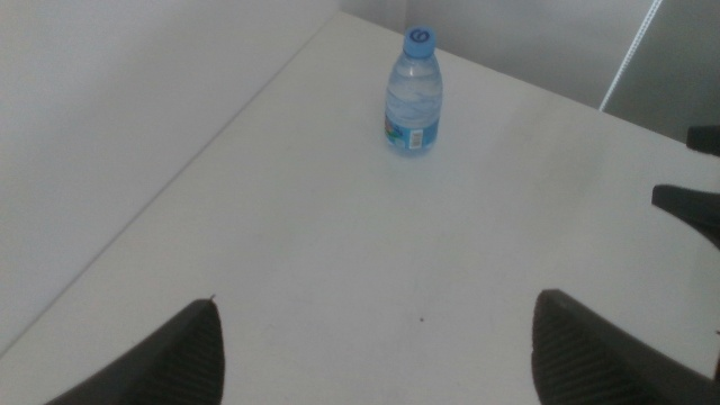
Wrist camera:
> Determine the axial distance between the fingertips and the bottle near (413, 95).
Approximately 0.439 meters.
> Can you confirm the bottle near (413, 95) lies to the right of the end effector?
Yes.
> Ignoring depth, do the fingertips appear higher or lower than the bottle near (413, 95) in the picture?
Lower.
